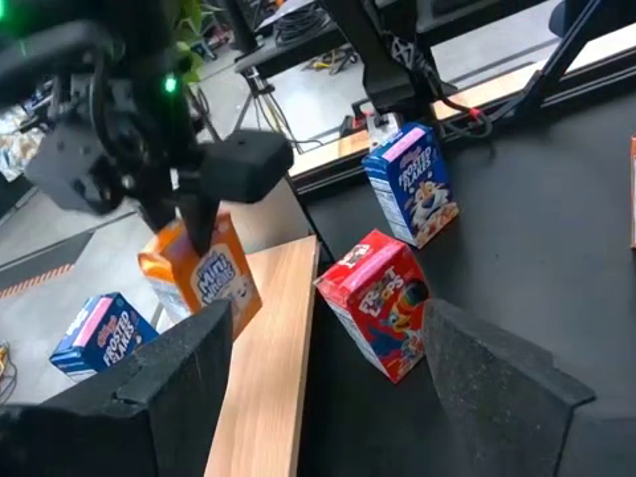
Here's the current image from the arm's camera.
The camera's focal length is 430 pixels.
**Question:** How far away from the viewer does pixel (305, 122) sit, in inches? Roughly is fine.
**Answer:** ~125 inches

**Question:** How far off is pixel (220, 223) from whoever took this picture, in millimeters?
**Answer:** ~349 millimeters

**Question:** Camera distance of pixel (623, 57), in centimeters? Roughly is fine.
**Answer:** ~60 centimeters

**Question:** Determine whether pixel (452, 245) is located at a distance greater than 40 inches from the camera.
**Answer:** No

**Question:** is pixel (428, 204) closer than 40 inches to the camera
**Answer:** Yes

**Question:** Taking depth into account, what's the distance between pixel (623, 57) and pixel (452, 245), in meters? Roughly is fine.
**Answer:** ~0.37 meters

